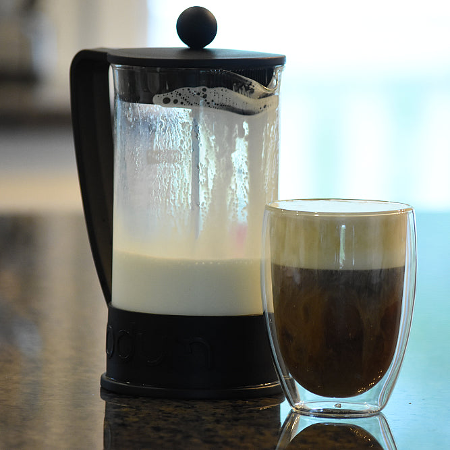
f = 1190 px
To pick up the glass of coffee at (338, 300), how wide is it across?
About 8.1 centimeters across.
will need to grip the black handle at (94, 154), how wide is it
My estimate is 2.3 centimeters.
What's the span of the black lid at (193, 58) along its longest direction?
Roughly 9.9 centimeters at its longest.
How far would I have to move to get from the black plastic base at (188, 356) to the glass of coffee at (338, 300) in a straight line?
It's about 9.8 centimeters.
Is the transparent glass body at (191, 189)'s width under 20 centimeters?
yep
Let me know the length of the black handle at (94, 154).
Approximately 15.7 centimeters.
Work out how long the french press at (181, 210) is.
Around 21.7 centimeters, longest side.
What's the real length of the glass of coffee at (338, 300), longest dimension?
That's around 11.6 centimeters.
